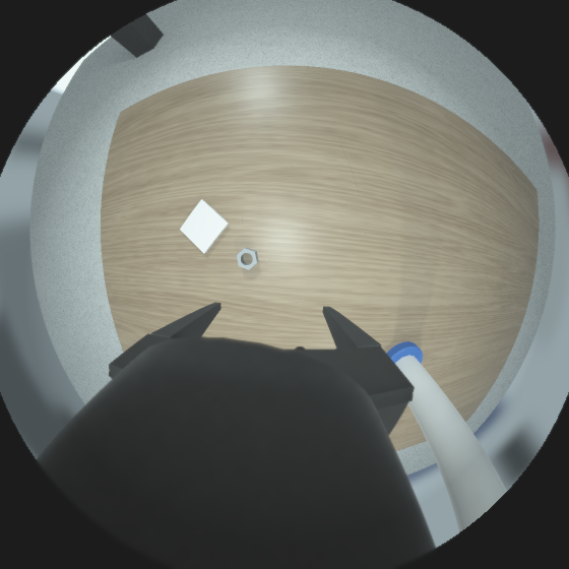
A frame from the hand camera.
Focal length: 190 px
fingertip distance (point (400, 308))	0.231 m.
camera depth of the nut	0.252 m.
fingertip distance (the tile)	0.168 m.
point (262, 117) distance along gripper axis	0.101 m.
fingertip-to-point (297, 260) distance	0.117 m.
